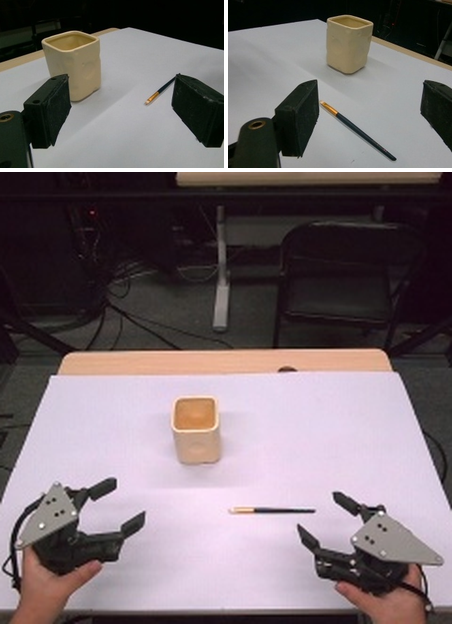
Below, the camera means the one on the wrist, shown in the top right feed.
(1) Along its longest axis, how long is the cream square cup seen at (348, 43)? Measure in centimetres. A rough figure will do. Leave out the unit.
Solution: 14
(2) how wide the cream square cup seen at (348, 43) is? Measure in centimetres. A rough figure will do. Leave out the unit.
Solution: 10
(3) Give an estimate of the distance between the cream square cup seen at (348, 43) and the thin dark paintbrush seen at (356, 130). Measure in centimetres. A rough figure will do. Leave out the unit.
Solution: 17
